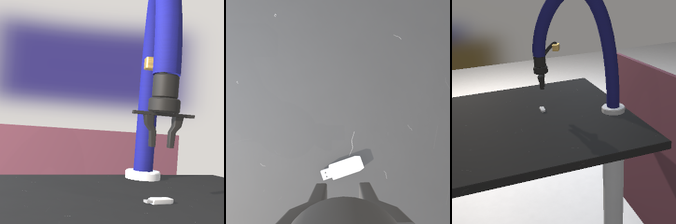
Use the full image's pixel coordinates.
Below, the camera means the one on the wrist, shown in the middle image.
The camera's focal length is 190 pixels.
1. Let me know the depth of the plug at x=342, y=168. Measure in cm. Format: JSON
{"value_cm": 23.5}
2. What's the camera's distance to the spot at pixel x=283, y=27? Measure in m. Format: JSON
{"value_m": 0.243}
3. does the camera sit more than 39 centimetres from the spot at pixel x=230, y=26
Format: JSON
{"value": false}
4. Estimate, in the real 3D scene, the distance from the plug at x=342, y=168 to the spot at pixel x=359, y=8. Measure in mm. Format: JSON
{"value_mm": 205}
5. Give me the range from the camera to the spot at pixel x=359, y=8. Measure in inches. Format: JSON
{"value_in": 9.5}
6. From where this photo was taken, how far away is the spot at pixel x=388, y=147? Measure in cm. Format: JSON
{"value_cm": 24.2}
